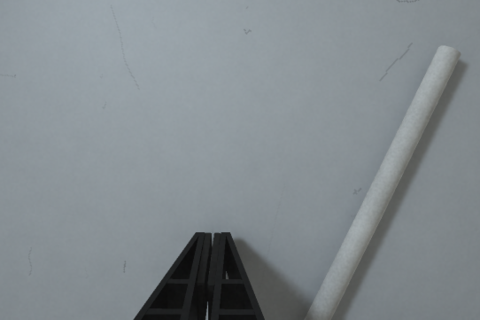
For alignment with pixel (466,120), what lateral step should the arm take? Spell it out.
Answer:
right eight centimetres
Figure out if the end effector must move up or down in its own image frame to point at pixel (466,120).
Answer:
up
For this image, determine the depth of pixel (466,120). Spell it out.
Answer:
thirteen centimetres
